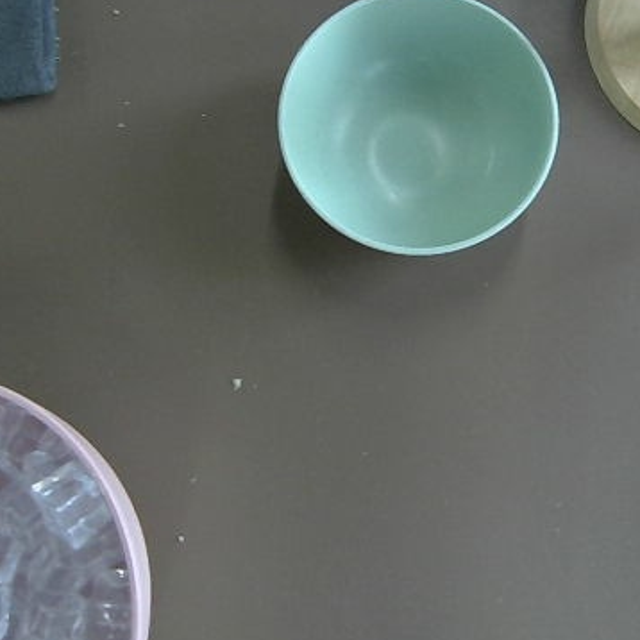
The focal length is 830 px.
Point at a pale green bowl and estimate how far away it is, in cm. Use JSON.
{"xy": [417, 117], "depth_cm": 44.7}
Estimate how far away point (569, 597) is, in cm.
40.5
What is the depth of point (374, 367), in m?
0.429
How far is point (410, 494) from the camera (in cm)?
41.6
